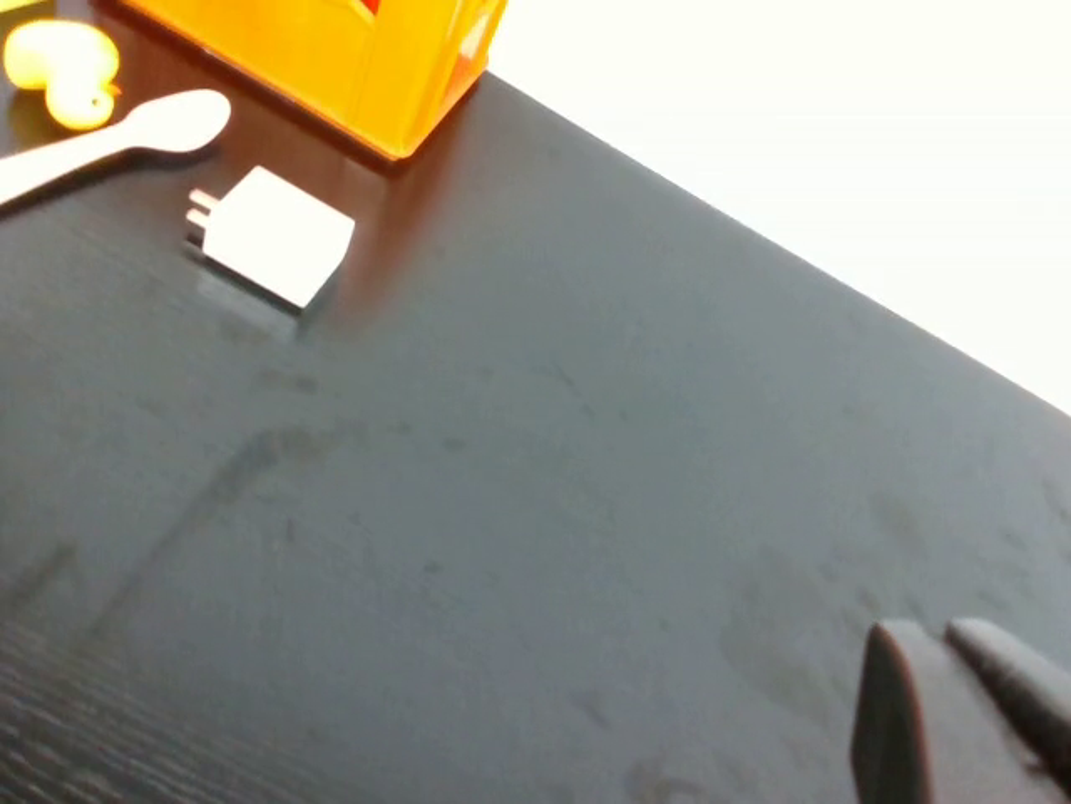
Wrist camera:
1. How much jaw opening does the white adapter require?
Options: 52 mm | 26 mm | 102 mm | 13 mm
52 mm
2. wondering how long the white adapter is
Options: 119 mm | 45 mm | 73 mm
73 mm
3. If I'm looking through this camera, how far away is the white adapter?
Options: 950 mm | 479 mm | 1881 mm
479 mm
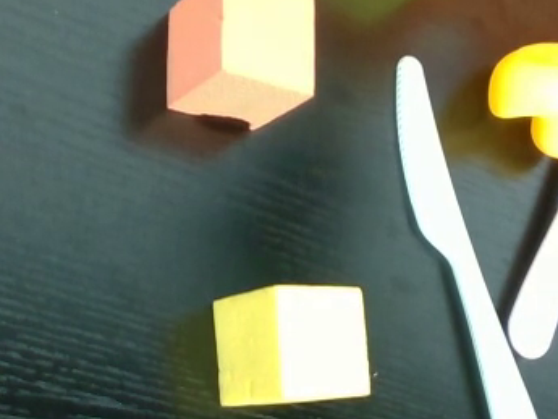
4. How much jaw opening does the yellow cube at (288, 340) require?
Options: 51 mm | 35 mm
51 mm
5. If I'm looking through this camera, how far away is the orange cube at (243, 29)?
Options: 321 mm | 637 mm
321 mm
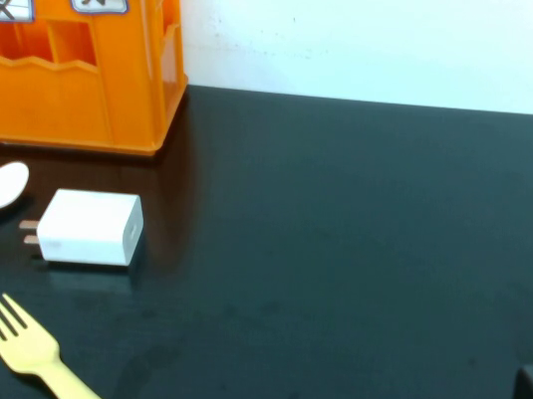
6. If I'm looking through this camera, how far away is the spoon?
Options: 722 mm | 180 mm | 286 mm | 454 mm
454 mm
